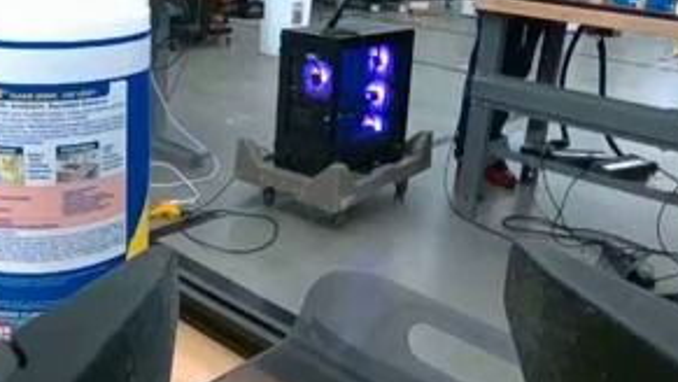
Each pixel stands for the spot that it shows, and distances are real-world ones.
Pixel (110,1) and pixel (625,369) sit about 0.30 metres from each other.
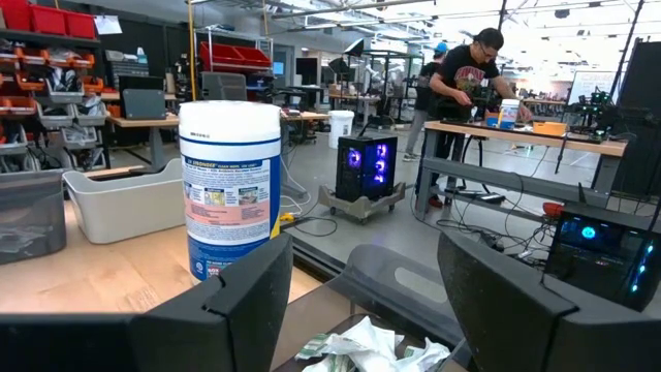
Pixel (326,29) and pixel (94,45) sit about 3.41 metres from each other.
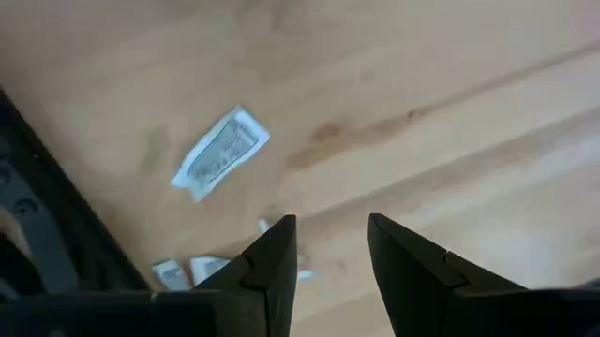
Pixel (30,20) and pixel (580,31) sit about 0.31 metres from each other.
